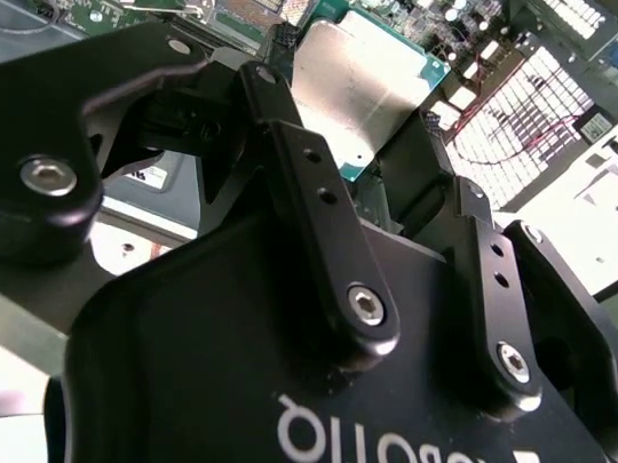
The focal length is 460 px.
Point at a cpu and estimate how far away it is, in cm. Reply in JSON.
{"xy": [353, 90], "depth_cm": 15.2}
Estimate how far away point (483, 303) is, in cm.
8.5
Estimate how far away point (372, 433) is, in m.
0.06
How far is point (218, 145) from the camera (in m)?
0.11
